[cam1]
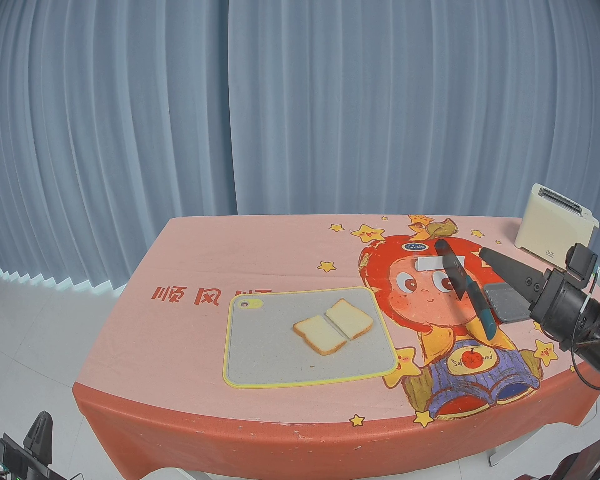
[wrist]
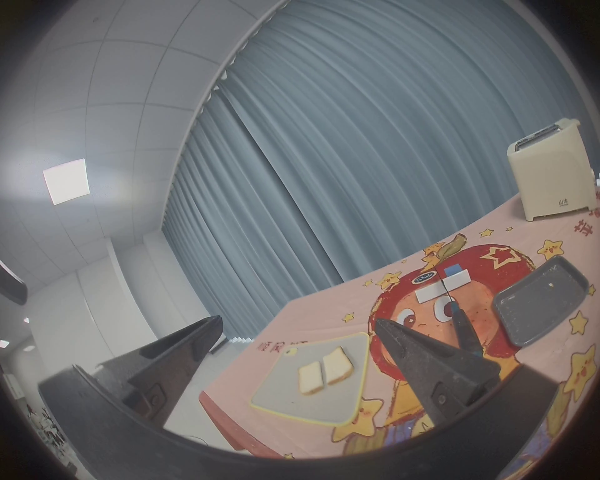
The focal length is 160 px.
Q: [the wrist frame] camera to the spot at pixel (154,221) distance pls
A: 8.2 feet
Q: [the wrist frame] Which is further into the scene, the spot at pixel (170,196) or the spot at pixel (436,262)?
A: the spot at pixel (170,196)
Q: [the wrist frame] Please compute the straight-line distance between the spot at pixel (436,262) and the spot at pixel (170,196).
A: 10.8 feet
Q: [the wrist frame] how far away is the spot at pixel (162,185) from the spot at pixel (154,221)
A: 3.2 feet
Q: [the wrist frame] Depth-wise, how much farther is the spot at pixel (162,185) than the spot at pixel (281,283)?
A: 1.5 feet
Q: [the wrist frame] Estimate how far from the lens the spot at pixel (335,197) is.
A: 3.4 feet
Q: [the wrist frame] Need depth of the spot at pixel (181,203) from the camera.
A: 6.9 feet
